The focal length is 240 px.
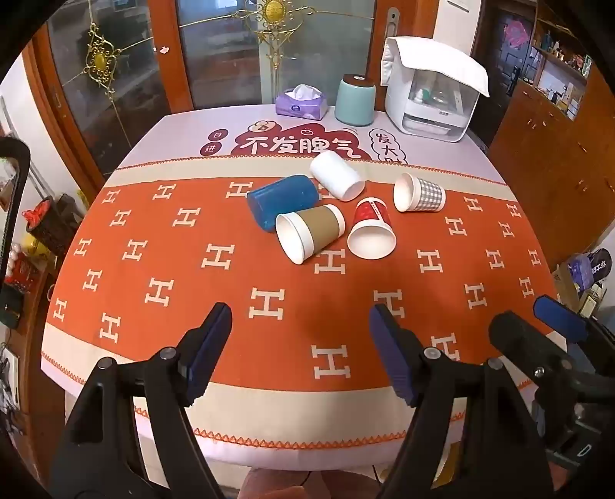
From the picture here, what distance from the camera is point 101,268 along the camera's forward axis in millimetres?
332

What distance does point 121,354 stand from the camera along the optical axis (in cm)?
25.3

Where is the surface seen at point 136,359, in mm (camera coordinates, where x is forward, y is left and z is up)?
(254, 246, -174)

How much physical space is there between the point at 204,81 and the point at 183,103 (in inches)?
4.46

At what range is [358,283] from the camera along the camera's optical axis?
0.34 m

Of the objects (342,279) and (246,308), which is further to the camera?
(342,279)

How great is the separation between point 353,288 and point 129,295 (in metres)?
0.36

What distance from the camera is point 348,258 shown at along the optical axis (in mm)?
365

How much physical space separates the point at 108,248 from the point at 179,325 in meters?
0.24

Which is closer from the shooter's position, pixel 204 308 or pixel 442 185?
pixel 204 308

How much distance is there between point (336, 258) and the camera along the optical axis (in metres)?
0.36

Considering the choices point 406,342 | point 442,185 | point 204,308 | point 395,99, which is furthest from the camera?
point 395,99

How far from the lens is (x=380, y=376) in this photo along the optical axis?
263 millimetres

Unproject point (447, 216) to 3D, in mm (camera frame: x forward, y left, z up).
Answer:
(424, -304, 54)

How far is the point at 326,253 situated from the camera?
0.37 metres

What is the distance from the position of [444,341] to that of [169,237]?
48.9 centimetres

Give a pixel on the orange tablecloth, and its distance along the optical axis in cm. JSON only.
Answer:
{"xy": [173, 268], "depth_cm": 34.4}

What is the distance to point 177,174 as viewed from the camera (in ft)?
1.56
